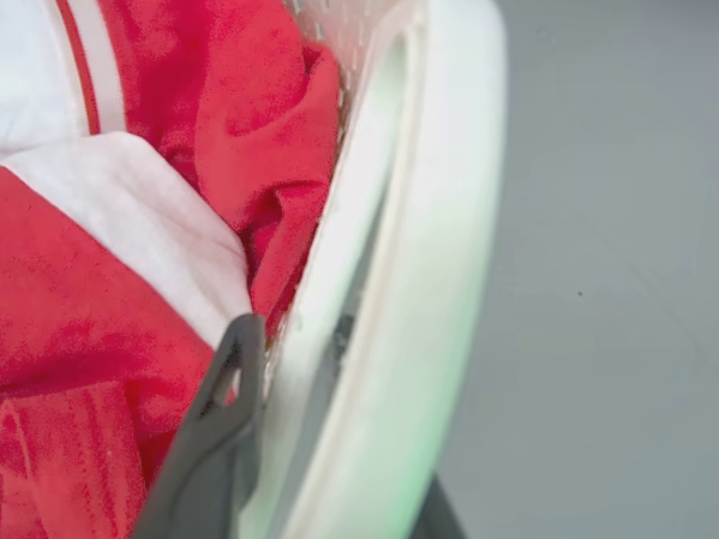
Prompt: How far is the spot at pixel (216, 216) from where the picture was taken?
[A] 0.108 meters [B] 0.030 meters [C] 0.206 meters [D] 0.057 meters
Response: [C] 0.206 meters

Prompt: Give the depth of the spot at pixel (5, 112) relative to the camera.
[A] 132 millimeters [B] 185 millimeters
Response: [B] 185 millimeters

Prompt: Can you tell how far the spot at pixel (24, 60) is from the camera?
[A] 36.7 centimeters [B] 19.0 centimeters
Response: [B] 19.0 centimeters

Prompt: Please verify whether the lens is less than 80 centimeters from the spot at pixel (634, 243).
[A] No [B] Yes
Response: [B] Yes

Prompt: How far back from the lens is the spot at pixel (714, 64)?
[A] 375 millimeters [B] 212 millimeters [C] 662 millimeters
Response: [A] 375 millimeters

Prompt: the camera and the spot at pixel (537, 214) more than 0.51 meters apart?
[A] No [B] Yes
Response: [A] No

